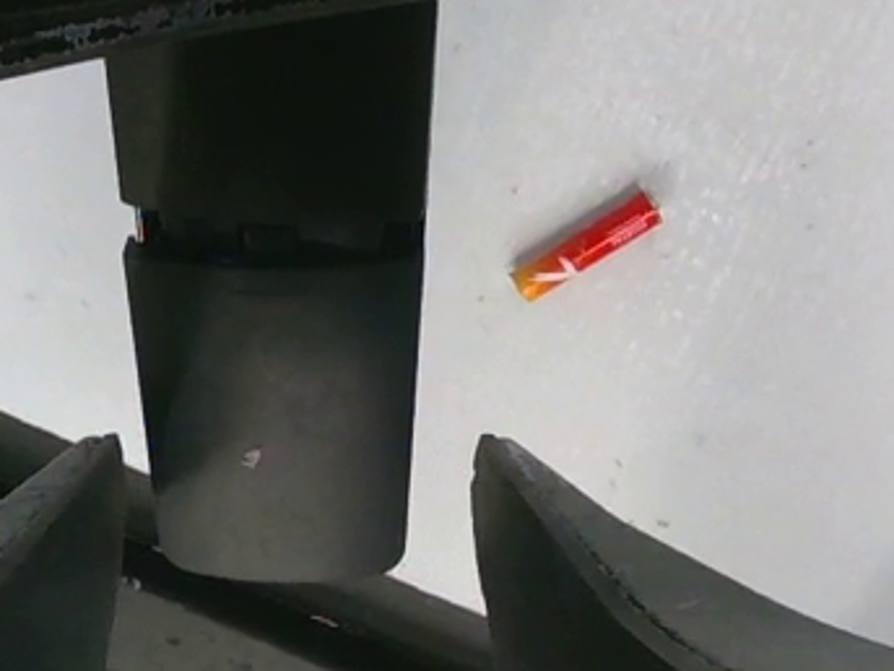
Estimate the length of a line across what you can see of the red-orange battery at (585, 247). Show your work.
Actual size ≈ 4.2 cm
Endpoints: (518, 289), (653, 206)
Size in pixels = sqrt((653 - 518)^2 + (289 - 206)^2) = 158 px
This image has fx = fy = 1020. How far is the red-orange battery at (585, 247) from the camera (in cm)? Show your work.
Distance = focal length * actual size / size in pixels = 1020 * 4.2 / 158 = 27.1 cm
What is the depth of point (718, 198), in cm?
27.7
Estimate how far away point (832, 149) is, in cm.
26.8
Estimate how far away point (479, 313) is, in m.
0.301
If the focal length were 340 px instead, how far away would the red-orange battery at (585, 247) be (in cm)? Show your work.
Distance = focal length * actual size / size in pixels = 340 * 4.2 / 158 = 9.0 cm
